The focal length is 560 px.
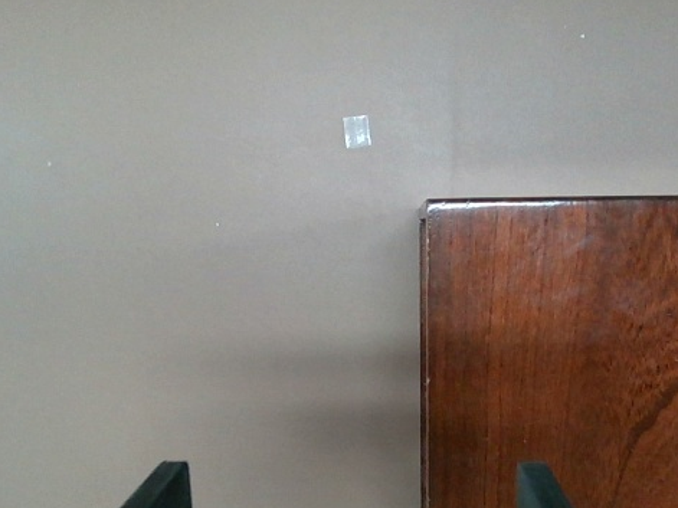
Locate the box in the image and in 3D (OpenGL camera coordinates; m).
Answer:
(621,396), at (0.176, -0.089, -0.333)

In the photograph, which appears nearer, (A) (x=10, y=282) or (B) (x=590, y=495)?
(B) (x=590, y=495)

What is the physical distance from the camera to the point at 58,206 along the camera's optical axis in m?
0.59

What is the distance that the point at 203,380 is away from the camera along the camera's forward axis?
0.58m

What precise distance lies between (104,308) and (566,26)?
0.54 m

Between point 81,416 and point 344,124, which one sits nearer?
point 344,124

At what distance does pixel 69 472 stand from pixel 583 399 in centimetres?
54.1

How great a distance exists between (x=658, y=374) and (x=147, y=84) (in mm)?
517

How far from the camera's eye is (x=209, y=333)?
1.896 feet

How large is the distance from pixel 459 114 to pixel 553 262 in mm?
250

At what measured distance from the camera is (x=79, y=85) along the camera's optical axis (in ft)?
1.90

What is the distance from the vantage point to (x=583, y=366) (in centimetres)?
33.4

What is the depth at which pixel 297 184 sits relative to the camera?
56.1 centimetres

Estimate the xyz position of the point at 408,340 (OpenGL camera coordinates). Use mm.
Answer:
(70, -87, -555)

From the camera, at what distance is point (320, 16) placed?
55.0cm

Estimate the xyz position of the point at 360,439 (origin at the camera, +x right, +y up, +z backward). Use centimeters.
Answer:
(2.3, -19.2, -56.6)

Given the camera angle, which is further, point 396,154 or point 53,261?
point 53,261

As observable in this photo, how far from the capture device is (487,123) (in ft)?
1.76
